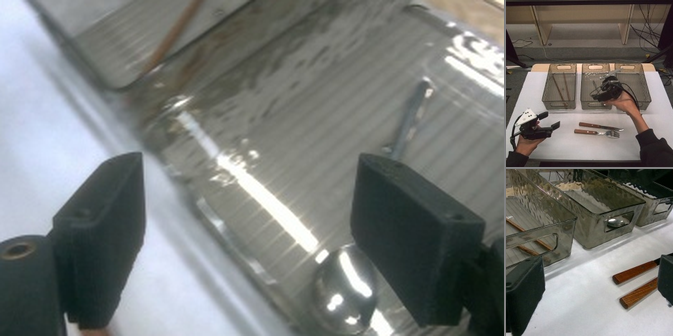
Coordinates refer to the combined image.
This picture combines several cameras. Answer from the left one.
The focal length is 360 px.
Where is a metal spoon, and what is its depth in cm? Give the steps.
Position in the image: (345, 290)
Endpoints: (312, 289), (377, 289)
Size in the image = 377 - 312 = 65 px
True size ≈ 3.5 cm
Distance = focal length × true size / size in the image = 360 × 3.5 / 65 = 19.4 cm
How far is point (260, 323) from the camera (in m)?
0.204
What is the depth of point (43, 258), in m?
0.063
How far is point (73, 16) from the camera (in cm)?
30.7
